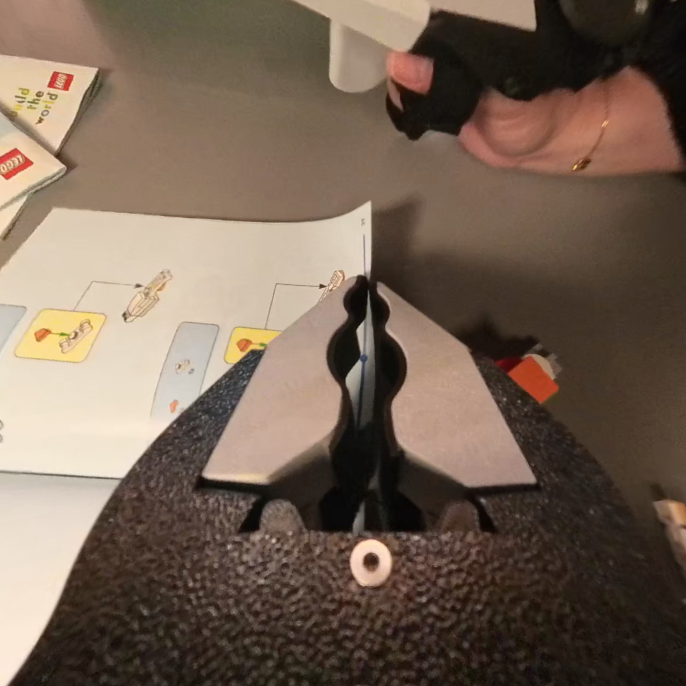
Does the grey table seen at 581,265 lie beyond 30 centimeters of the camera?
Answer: No
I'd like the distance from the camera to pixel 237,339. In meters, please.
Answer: 0.156
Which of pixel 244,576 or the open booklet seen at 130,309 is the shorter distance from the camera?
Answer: pixel 244,576
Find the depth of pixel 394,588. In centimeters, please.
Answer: 4.9
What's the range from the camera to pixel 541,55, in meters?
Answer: 0.104
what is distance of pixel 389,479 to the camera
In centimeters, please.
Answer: 14.9
